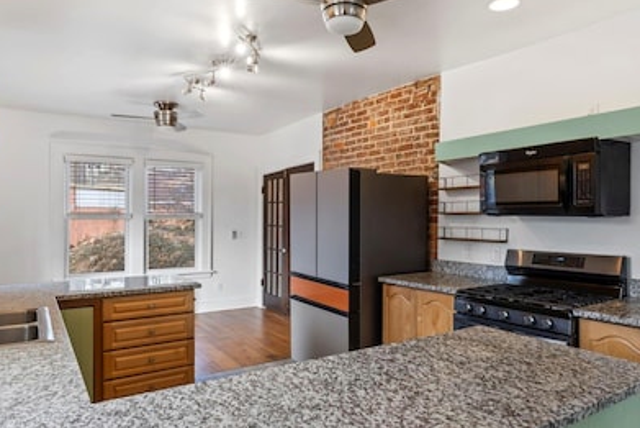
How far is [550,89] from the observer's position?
304 cm

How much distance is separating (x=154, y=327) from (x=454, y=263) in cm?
223

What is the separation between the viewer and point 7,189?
513 cm

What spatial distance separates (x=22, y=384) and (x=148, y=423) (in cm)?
55

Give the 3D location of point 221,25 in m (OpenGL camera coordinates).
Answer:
(-0.58, 1.12, -2.81)

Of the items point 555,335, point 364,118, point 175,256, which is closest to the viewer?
point 555,335

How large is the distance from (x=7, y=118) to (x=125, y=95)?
1.60 m

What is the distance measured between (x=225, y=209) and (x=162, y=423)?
222 inches

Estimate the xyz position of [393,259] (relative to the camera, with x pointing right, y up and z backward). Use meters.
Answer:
(0.58, -0.36, -3.66)

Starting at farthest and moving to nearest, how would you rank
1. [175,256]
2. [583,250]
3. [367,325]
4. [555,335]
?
[175,256] → [367,325] → [583,250] → [555,335]

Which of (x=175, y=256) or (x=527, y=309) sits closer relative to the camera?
(x=527, y=309)

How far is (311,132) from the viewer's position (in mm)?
5505

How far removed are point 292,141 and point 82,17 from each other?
133 inches

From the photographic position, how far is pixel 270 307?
638cm

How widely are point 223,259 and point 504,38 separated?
15.2ft

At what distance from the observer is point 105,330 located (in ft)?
9.48

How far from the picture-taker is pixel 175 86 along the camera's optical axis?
4208 millimetres

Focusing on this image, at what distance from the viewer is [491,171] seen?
3032mm

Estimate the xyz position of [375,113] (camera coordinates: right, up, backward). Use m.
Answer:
(0.53, 0.95, -4.47)

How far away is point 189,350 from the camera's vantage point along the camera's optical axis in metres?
3.16

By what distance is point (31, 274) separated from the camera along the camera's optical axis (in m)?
5.30

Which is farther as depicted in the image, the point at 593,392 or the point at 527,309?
the point at 527,309

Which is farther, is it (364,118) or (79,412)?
(364,118)
